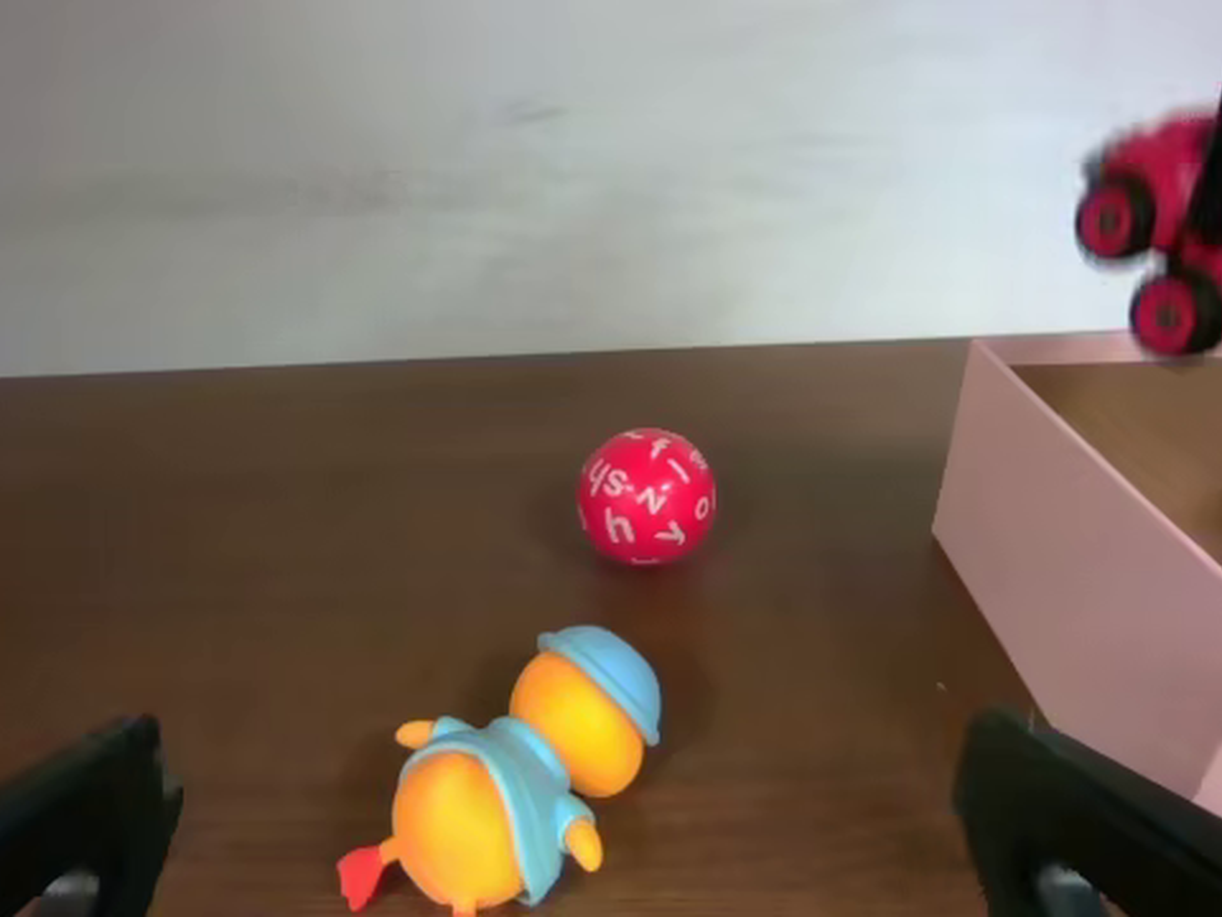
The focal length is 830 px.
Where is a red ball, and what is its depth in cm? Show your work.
Location: (647, 495)
Edge pixels: (579, 496), (714, 496)
Size in pixels = 714 - 579 = 135 px
Physical size ≈ 6.2 cm
Distance from the camera = focal length × physical size / size in pixels = 830 × 6.2 / 135 = 38.1 cm
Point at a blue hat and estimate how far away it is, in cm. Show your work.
Location: (596, 650)
Edge pixels: (565, 629), (659, 712)
Size in pixels = √((659 - 565)² + (712 - 629)²) = 125 px
Physical size ≈ 4.3 cm
Distance from the camera = focal length × physical size / size in pixels = 830 × 4.3 / 125 = 28.6 cm
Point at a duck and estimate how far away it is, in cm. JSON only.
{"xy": [495, 818], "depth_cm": 23.8}
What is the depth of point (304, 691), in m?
0.34
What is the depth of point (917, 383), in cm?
56.5
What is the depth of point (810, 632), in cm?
35.8
